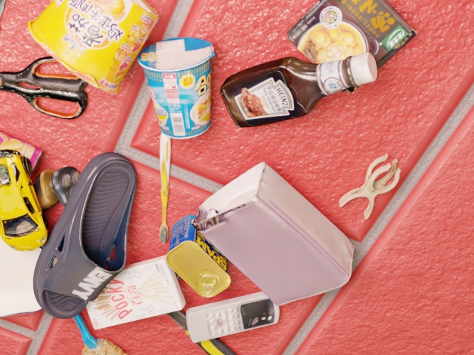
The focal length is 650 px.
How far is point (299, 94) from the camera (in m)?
0.805
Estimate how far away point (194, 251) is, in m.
0.950
